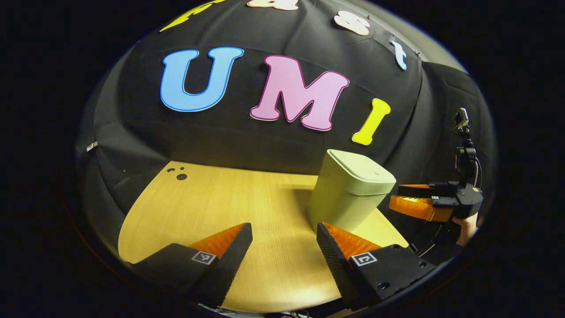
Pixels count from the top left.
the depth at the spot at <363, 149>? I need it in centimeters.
68.0 cm.
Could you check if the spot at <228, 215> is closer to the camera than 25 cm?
No.
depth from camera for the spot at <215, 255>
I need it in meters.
0.070 m.
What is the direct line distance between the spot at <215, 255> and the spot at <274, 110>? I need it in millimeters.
526 mm.
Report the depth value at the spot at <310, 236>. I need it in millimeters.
415 mm.
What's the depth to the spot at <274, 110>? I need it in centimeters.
50.1 cm.
